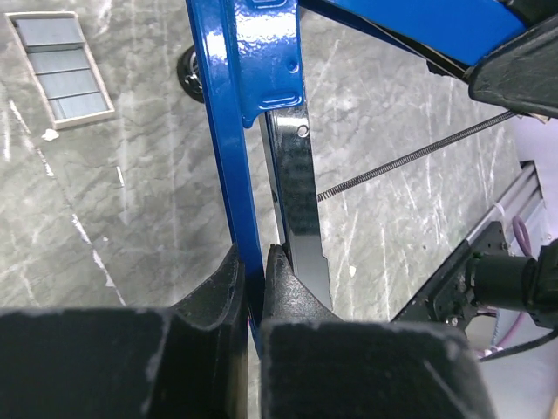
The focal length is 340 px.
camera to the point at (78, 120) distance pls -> 182 millimetres.
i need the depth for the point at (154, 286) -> 205 millimetres.
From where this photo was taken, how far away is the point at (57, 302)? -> 176 millimetres.
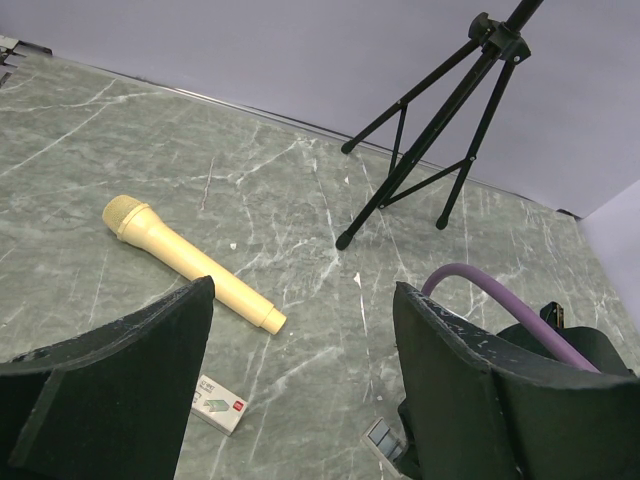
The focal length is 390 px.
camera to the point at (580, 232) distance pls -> 882 millimetres.
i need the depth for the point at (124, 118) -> 559 millimetres.
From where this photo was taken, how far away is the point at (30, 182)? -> 447 millimetres.
